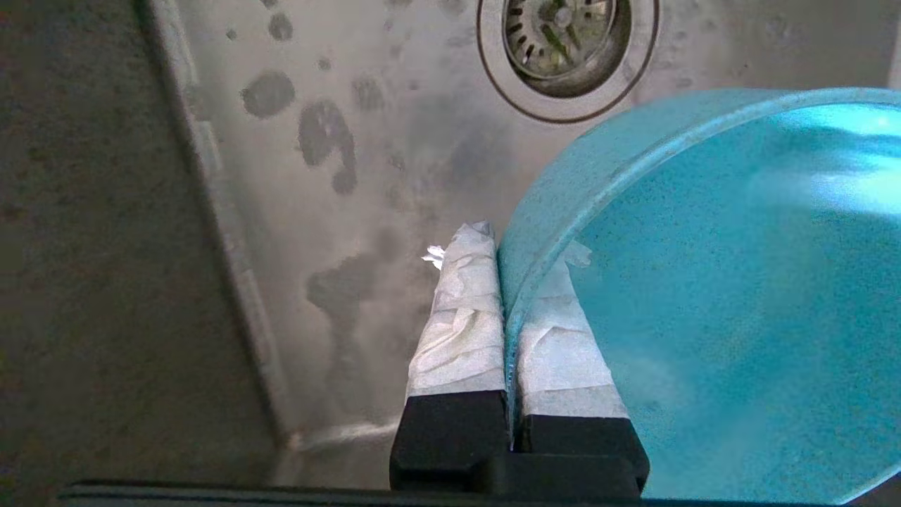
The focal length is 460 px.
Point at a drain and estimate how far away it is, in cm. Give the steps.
Location: (564, 48)
Opposite edges: (483, 61), (647, 61)
Size in pixels = 647 - 483 = 164 px
Actual size ≈ 11.0 cm
Distance = focal length · actual size / size in pixels = 460 · 11.0 / 164 = 30.9 cm
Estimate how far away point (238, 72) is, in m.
0.26
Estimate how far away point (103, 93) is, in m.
0.19
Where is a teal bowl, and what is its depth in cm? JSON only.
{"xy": [768, 407], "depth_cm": 17.5}
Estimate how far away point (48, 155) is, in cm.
15.9
